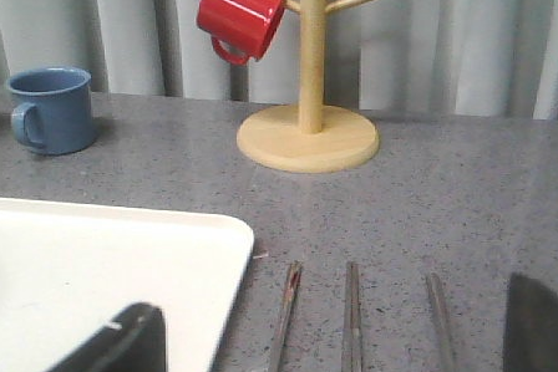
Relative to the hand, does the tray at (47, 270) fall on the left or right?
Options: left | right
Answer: left
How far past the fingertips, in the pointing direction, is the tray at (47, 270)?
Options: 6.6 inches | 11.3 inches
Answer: 11.3 inches
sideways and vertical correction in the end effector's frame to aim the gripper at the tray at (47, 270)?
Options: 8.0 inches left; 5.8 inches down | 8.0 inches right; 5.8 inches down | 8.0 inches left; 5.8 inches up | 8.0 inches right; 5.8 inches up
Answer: 8.0 inches left; 5.8 inches down
